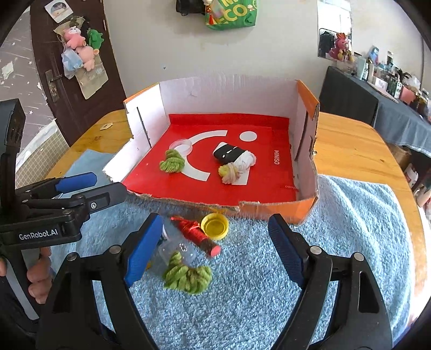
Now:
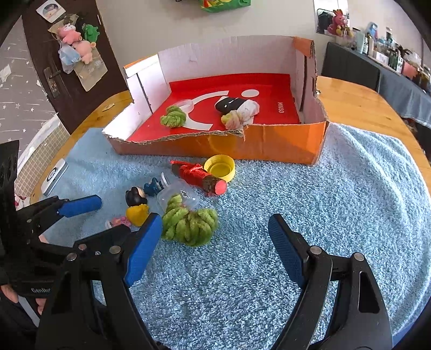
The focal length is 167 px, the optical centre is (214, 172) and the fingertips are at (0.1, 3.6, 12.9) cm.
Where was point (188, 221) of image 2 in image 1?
[189, 276]
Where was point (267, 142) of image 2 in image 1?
[259, 212]
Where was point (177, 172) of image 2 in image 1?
[176, 225]
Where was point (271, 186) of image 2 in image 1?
[259, 246]
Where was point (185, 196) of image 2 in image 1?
[183, 250]
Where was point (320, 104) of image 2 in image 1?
[314, 172]
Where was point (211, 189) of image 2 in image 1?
[207, 252]
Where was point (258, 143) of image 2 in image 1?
[251, 212]
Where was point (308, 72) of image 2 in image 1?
[308, 130]
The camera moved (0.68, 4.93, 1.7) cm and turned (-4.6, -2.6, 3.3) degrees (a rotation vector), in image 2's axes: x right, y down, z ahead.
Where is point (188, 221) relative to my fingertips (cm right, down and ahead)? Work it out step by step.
In image 1: (189, 276)
Lens distortion: too large to triangulate
Depth by eye ≈ 11.8 cm
Right of the camera ≈ -1.9 cm
Down from the camera ≈ 3.6 cm
Offset = (right, down, depth) - fingertips = (-1.9, 3.6, 11.8) - (0.1, 3.6, 12.9) = (-2.0, 0.0, -1.1) cm
Between the fingers? maybe
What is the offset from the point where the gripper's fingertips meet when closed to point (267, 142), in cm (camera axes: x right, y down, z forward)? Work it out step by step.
In image 1: (259, 212)
Lens distortion: small
With the camera's turn undone = (259, 212) rotated by (4.6, 2.6, -3.3) degrees = (268, 196)
Shift in y = 196 - 142 = 54 px
Pixels from centre = 196 - 172 = 24 px
Depth = (focal length × move down - pixels from centre × move ahead) / shift = (167 × 4.93 - 24 × 1.7) / 54 = (823.31 - 40.8) / 54 = 782.51 / 54 = 14.5 cm
Right of the camera ≈ 4.9 cm
Down from the camera ≈ -2.7 cm
Offset = (right, down, depth) - fingertips = (4.9, -2.7, 14.5) - (0.1, 3.6, 12.9) = (4.8, -6.3, 1.6) cm
Between the fingers? no
